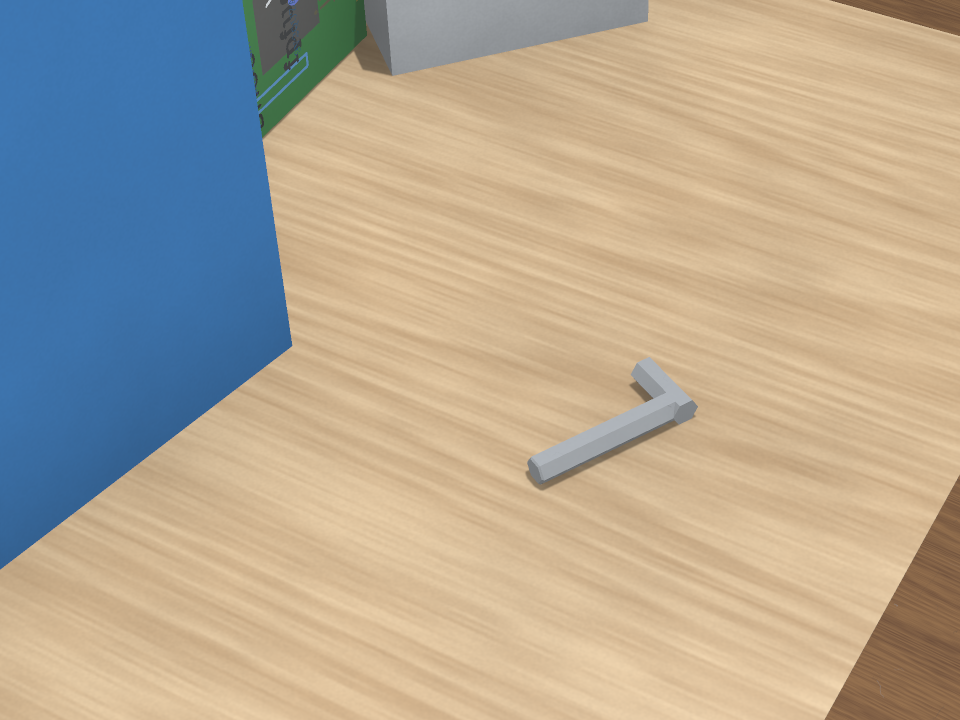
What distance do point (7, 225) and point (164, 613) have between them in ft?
0.258

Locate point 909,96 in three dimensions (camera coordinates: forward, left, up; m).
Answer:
(0.458, -0.103, 0.063)

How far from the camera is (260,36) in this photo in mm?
440

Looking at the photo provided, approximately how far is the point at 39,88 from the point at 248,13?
0.404 feet

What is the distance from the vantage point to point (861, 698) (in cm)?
147.4

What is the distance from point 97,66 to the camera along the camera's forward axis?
323mm

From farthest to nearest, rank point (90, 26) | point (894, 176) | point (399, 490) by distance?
point (894, 176)
point (399, 490)
point (90, 26)

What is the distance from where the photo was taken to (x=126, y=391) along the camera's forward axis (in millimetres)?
367

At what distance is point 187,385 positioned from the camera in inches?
15.02

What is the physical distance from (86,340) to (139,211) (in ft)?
0.086

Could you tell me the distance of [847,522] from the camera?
36.2 cm

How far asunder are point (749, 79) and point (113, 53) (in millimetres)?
191

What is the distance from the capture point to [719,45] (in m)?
0.477

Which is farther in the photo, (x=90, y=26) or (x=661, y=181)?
(x=661, y=181)

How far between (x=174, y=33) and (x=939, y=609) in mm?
1297

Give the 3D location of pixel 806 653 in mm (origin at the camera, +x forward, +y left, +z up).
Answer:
(341, -58, -52)

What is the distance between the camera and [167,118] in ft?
1.124

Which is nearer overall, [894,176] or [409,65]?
[894,176]

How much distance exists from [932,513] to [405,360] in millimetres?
112

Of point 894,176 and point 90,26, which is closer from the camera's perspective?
point 90,26

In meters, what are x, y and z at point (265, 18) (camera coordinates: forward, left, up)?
(0.439, 0.049, 0.079)

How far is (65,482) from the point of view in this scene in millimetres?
365

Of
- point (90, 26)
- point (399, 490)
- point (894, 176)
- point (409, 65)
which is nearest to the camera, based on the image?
point (90, 26)
